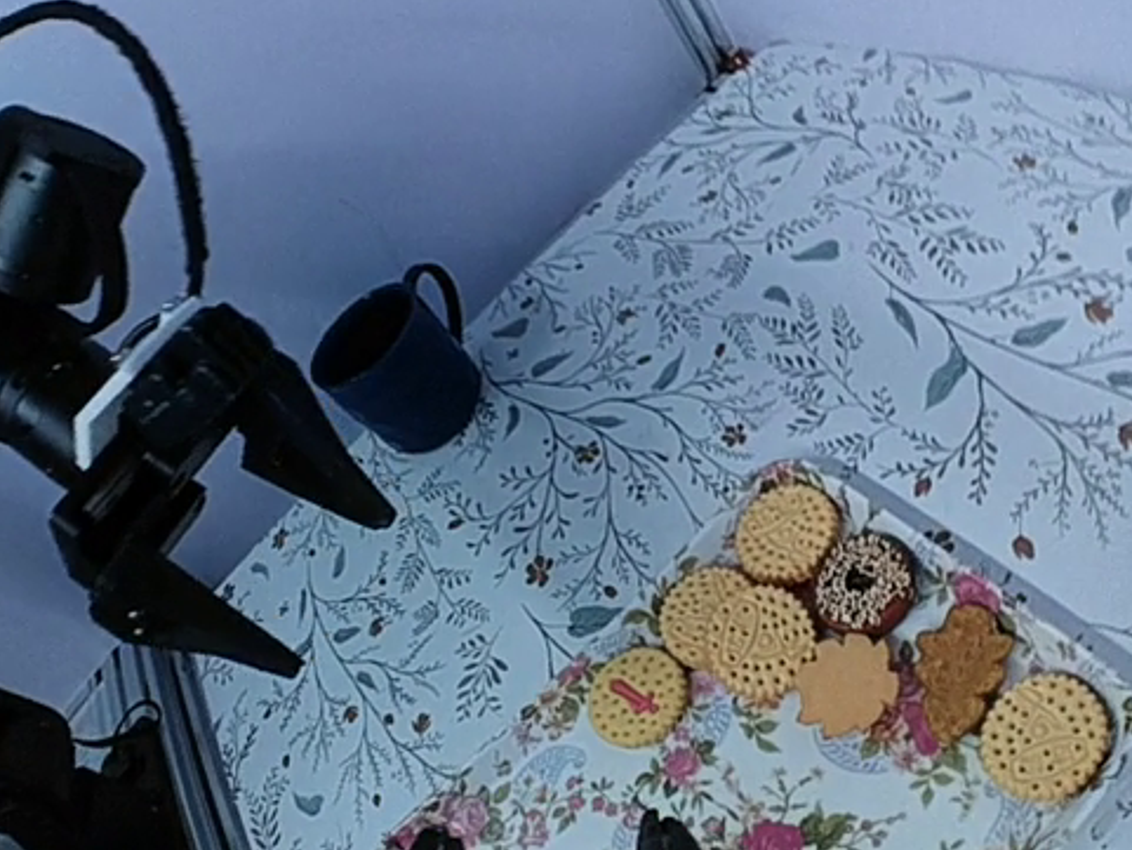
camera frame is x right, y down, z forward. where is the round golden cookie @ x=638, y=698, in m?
(0.044, 0.111, 0.341)
